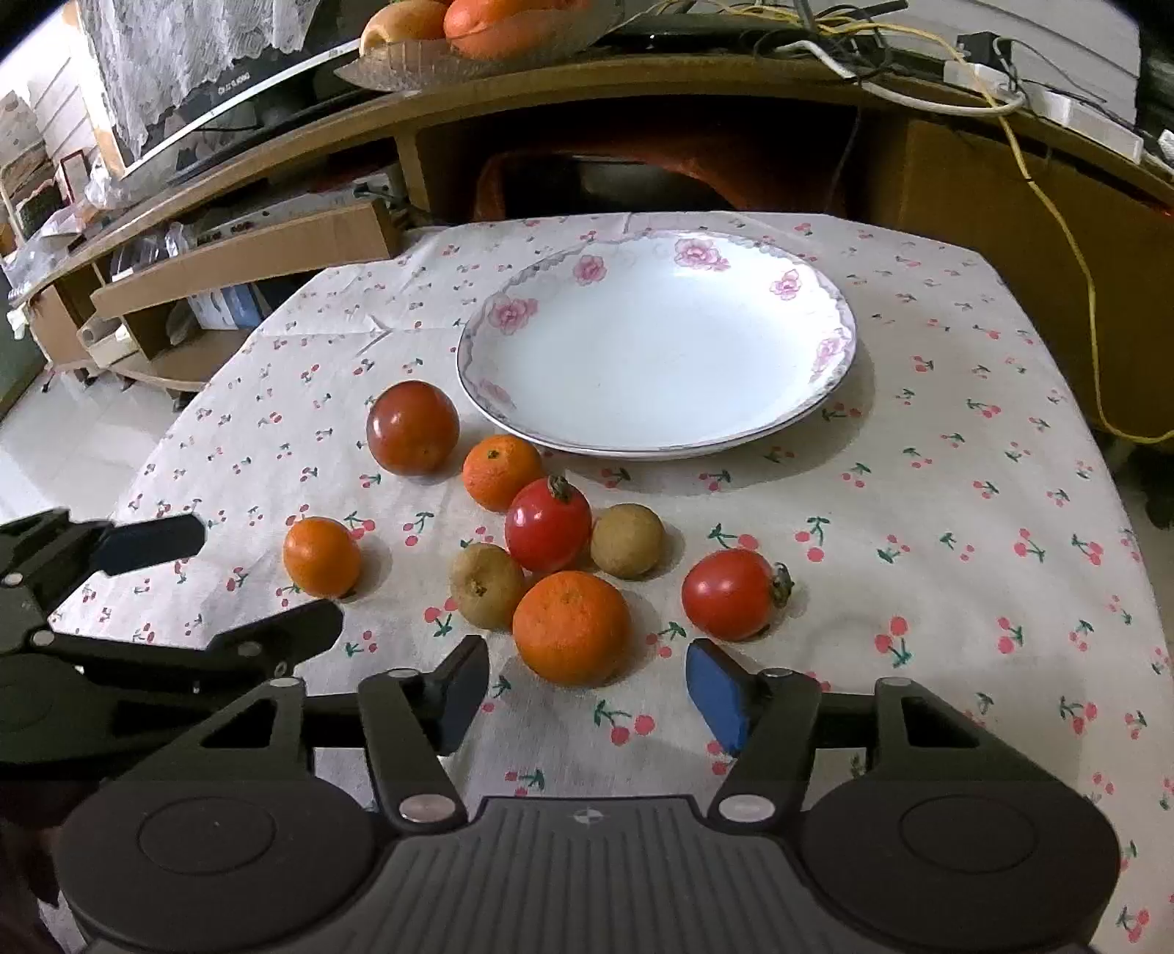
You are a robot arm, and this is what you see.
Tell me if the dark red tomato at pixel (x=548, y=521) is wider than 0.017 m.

yes

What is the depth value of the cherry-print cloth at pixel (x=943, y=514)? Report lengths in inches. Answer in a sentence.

Measured from the camera, the cherry-print cloth at pixel (x=943, y=514) is 7.2 in away.

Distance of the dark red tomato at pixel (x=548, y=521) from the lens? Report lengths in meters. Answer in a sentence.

The dark red tomato at pixel (x=548, y=521) appears at a camera distance of 0.180 m.

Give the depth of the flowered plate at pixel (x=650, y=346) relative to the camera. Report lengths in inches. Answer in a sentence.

The camera is separated from the flowered plate at pixel (x=650, y=346) by 10.4 in.

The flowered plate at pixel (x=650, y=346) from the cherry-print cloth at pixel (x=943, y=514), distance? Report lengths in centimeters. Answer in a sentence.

The estimated distance from the cherry-print cloth at pixel (x=943, y=514) to the flowered plate at pixel (x=650, y=346) is 16.1 cm.

